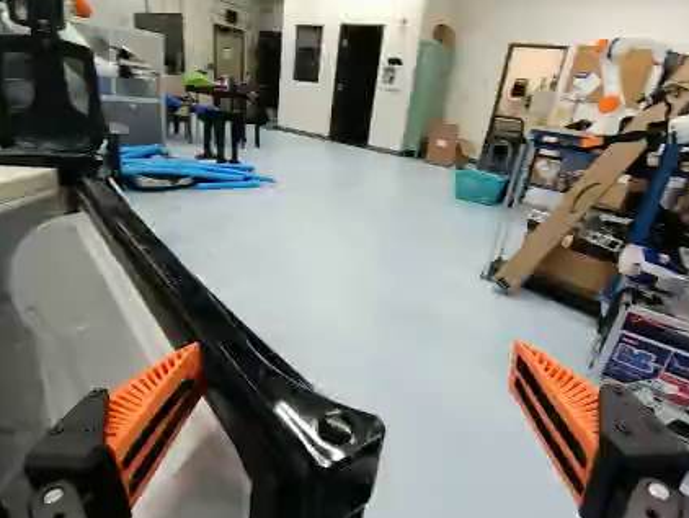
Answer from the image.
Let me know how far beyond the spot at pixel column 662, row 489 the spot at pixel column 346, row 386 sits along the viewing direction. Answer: 1.23 metres
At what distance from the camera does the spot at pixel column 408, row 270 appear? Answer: 2.39 metres
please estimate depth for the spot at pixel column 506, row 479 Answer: 1.08 metres
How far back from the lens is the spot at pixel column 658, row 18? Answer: 5.12 metres
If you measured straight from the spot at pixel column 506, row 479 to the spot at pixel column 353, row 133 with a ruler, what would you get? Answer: 7.13 metres
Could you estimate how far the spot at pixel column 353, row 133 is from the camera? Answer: 7.52 metres
